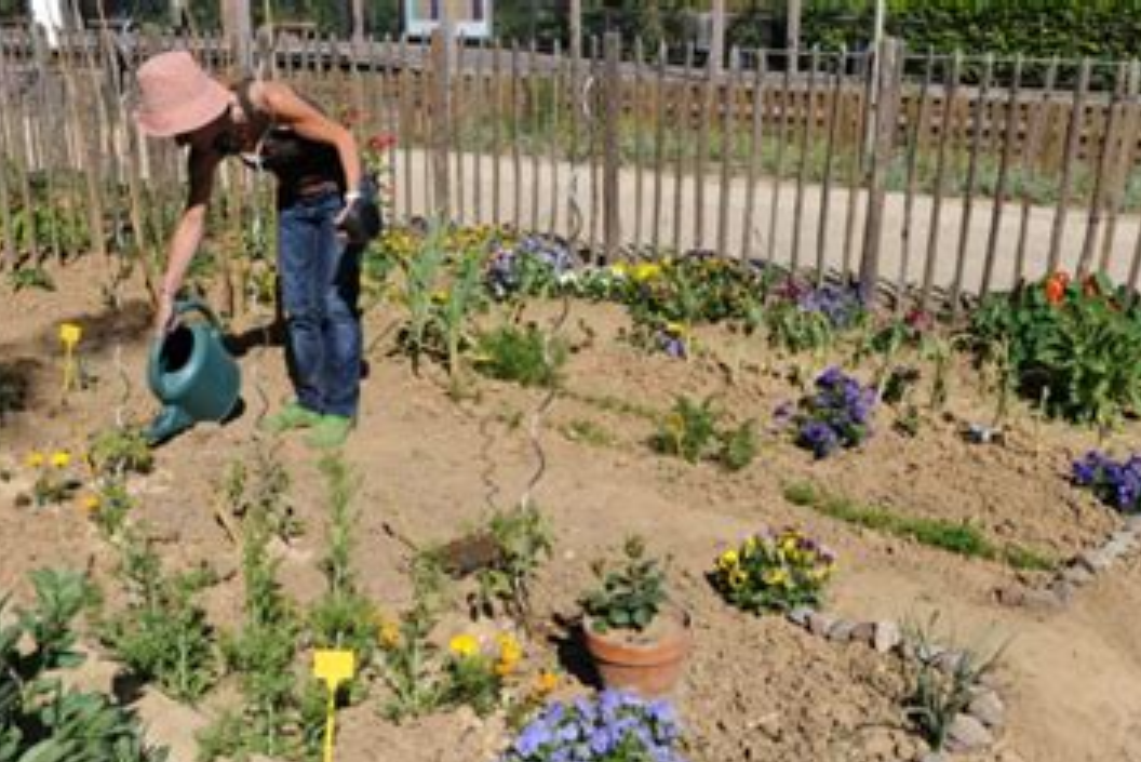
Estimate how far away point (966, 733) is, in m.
3.355
